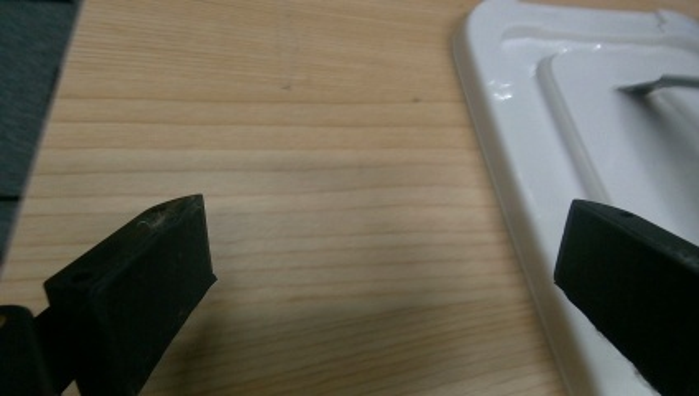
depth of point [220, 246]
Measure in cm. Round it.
11 cm.
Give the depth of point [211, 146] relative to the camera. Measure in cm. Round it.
13 cm.
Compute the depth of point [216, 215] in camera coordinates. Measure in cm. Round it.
12 cm.
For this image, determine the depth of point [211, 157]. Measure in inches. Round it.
5 in.
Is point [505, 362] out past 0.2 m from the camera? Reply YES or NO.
NO.
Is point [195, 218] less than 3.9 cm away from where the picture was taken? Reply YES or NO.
NO.
